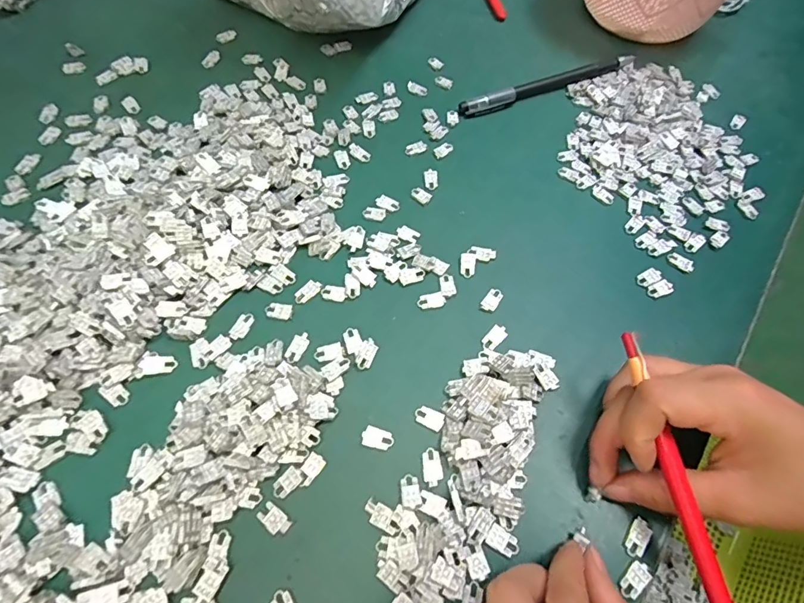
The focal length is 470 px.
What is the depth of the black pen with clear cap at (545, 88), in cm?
36.4
